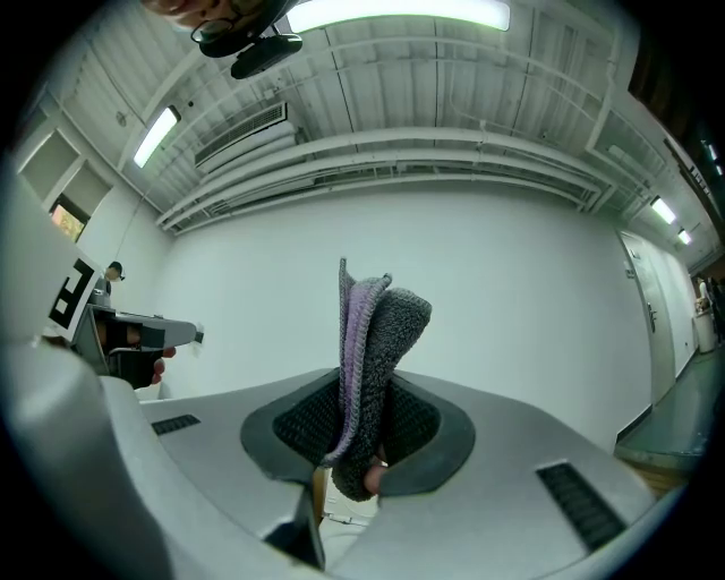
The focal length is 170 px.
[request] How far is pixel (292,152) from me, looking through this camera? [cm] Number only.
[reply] 108.4
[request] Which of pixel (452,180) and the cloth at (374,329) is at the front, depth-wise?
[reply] cloth at (374,329)
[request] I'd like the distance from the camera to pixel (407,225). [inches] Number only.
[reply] 47.5
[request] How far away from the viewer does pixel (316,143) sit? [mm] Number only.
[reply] 1034
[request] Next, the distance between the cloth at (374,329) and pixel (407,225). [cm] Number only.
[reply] 125.3
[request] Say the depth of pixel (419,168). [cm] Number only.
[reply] 124.4
